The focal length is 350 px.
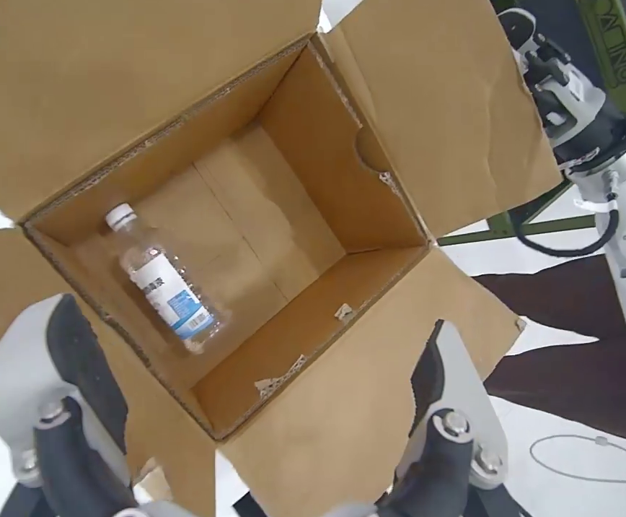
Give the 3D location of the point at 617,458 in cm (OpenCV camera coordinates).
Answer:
(179.0, 114.6, 199.3)

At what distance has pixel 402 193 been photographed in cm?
37.9

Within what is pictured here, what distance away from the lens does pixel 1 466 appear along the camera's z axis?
301mm

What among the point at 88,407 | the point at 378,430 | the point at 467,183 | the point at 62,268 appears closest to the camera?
the point at 88,407

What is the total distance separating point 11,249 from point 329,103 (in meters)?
0.308

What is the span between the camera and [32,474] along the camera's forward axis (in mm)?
64

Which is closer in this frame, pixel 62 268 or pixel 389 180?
pixel 62 268

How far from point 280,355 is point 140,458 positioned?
0.196 meters

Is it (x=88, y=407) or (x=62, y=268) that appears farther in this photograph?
(x=62, y=268)

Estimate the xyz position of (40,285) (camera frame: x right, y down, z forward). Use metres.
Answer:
(-0.174, 0.015, 0.195)

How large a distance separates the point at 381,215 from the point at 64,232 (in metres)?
0.330

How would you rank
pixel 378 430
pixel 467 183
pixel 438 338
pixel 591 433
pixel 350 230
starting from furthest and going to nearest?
pixel 591 433
pixel 350 230
pixel 467 183
pixel 378 430
pixel 438 338

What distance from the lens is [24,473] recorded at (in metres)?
0.064

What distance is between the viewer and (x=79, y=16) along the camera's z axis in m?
0.181

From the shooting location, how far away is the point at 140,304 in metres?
0.388

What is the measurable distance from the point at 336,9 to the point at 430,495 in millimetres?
1550

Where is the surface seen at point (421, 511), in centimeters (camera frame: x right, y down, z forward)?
(2.2, 5.0, 6.5)

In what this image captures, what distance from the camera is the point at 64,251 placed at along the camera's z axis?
0.291 metres

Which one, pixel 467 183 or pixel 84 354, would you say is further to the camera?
pixel 467 183

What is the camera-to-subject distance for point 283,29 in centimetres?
30.5

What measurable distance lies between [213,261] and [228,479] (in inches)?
11.76

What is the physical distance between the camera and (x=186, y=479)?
18.8 cm

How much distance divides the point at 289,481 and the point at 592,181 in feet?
1.308
